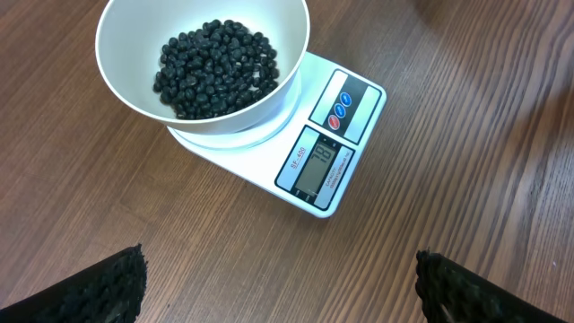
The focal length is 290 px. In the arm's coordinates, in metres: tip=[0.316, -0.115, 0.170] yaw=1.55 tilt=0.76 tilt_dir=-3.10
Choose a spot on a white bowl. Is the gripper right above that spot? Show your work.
White bowl: at (140, 22)
Where the gripper would land: (296, 257)
Gap right in the image ≈ -0.139 m
Gap up in the image ≈ 0.199 m
Image right, in the arm's axes = (cos(yaw), sin(yaw)) = (cos(1.55), sin(1.55)) = (0.021, 1.000)
Image up, in the arm's axes = (-sin(yaw), cos(yaw)) = (-1.000, 0.021)
Move = gap right × image right + gap up × image up = -0.139 × (0.021, 1.000) + 0.199 × (-1.000, 0.021) = (-0.202, -0.135) m
New position = tip + move = (0.316, -0.115) + (-0.202, -0.135) = (0.114, -0.250) m
Distance to move = √((-0.202)² + (-0.135)²) = 0.243 m
Lined up (within 0.02 m)? 0.243 ≥ 0.02, so no
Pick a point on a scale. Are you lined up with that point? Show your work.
Scale: at (293, 153)
Where the gripper would land: (296, 257)
Gap right in the image ≈ -0.002 m
Gap up in the image ≈ 0.095 m
Image right, in the arm's axes = (cos(yaw), sin(yaw)) = (cos(1.55), sin(1.55)) = (0.021, 1.000)
Image up, in the arm's axes = (-sin(yaw), cos(yaw)) = (-1.000, 0.021)
Move = gap right × image right + gap up × image up = -0.002 × (0.021, 1.000) + 0.095 × (-1.000, 0.021) = (-0.095, 0.000) m
New position = tip + move = (0.316, -0.115) + (-0.095, 0.000) = (0.221, -0.115) m
Distance to move = √((-0.095)² + 0.000²) = 0.095 m
Lined up (within 0.02 m)? 0.095 ≥ 0.02, so no
